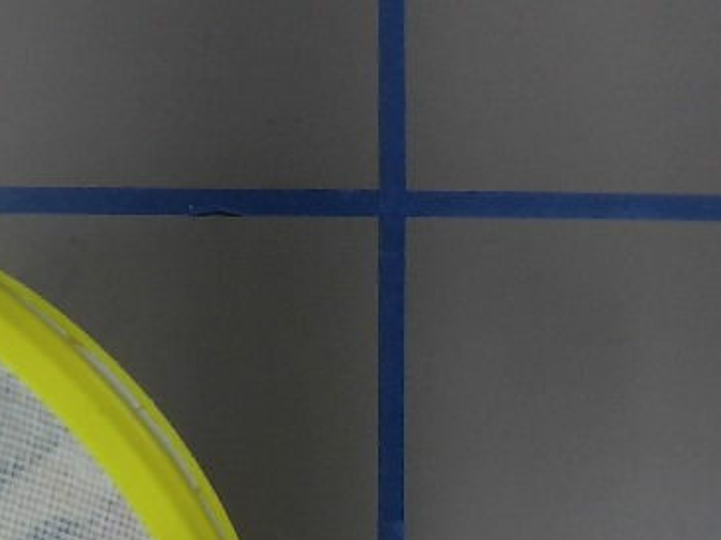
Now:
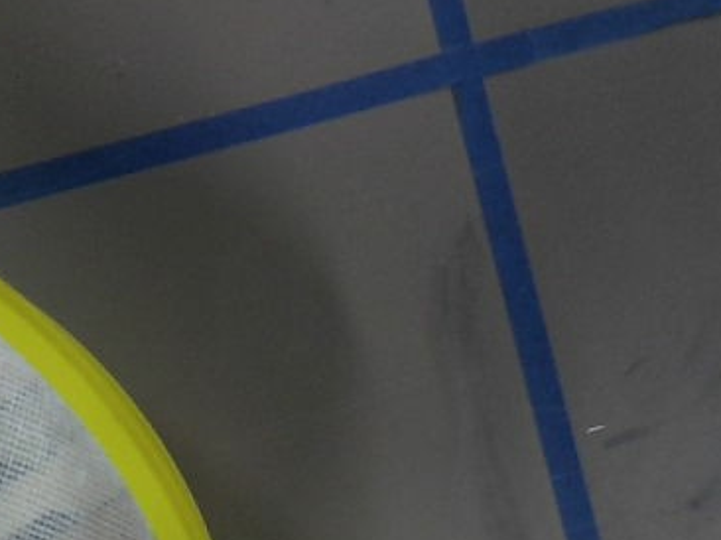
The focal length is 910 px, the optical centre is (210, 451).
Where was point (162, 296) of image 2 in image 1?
out of view
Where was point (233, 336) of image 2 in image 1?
out of view
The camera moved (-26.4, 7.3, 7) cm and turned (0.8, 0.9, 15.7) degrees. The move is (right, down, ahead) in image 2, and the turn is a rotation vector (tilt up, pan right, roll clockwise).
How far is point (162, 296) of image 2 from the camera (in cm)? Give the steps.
Match in image 1: out of view, so can't triangulate
Depth by eye ≈ 26.5 cm
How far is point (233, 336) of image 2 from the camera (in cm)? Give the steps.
Match in image 1: out of view, so can't triangulate
Depth by eye ≈ 26.5 cm
